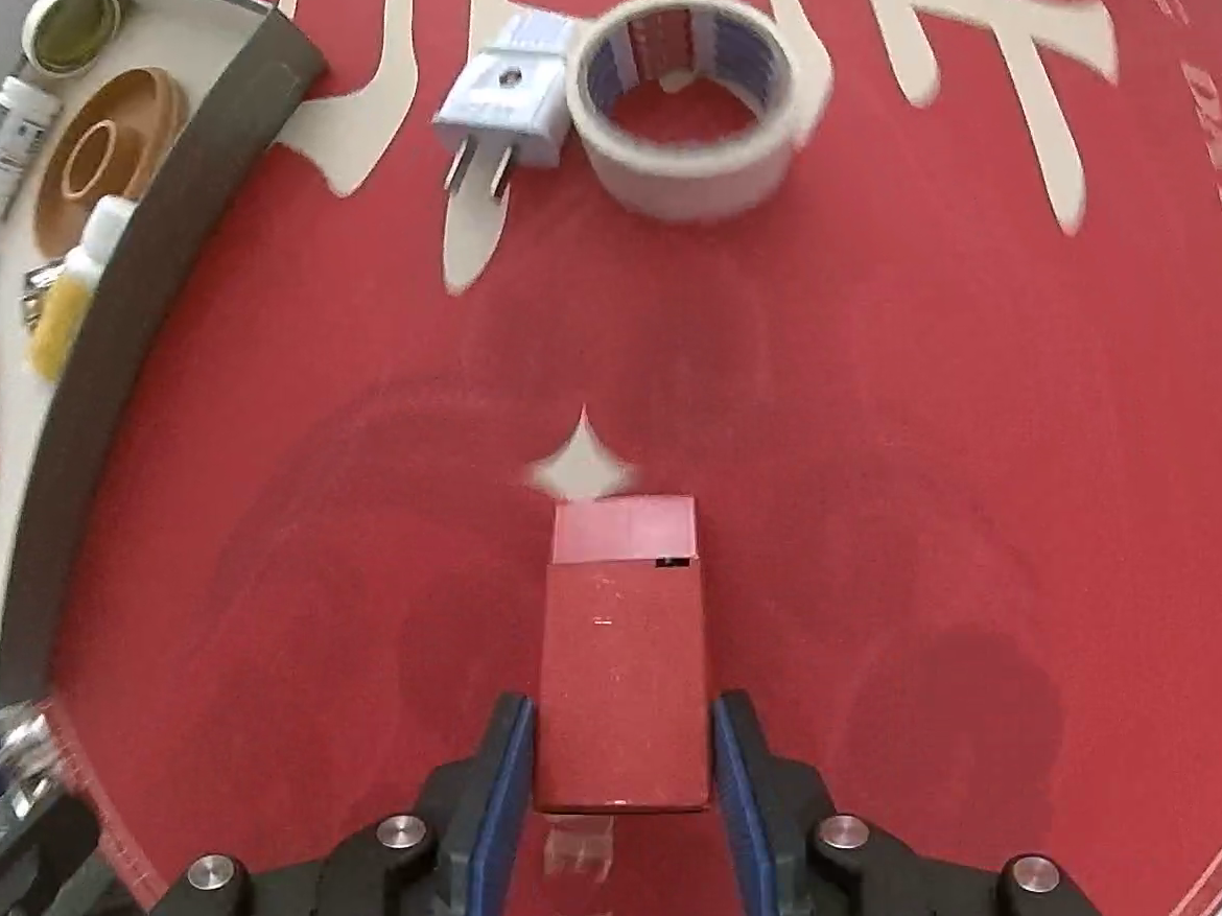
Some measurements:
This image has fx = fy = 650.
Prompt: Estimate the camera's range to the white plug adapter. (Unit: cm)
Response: 14.4 cm.

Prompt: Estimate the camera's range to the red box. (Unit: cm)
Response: 12.2 cm.

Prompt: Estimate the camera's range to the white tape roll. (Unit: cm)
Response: 15.3 cm.

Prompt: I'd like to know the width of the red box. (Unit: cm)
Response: 3.2 cm.

